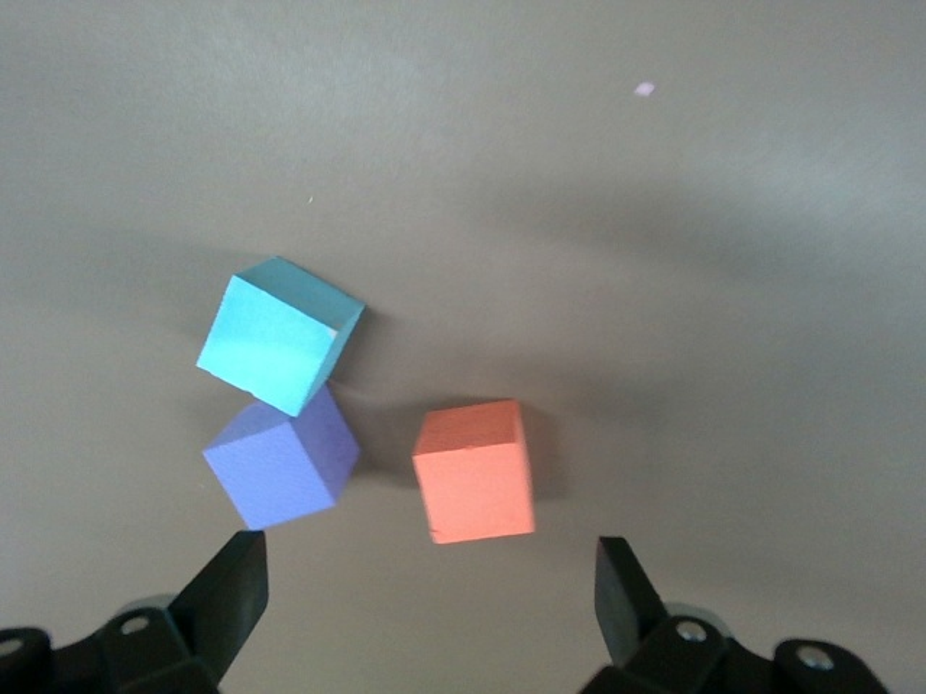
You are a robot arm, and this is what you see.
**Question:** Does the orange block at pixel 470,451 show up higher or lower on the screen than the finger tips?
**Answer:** The orange block at pixel 470,451 is higher in the photo.

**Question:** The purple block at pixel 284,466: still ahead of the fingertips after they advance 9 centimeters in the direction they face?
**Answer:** Yes.

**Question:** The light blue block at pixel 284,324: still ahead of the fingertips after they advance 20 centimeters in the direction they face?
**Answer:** No.

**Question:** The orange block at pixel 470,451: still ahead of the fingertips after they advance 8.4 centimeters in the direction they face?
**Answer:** Yes.

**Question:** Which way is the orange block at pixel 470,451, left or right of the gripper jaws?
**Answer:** Right for the orange block at pixel 470,451.

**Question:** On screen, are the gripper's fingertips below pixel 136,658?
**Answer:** No.

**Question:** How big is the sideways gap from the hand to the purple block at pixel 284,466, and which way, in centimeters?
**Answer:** 9.6 centimeters left.

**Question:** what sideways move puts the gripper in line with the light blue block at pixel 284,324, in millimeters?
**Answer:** Estimate: 87 millimeters left.

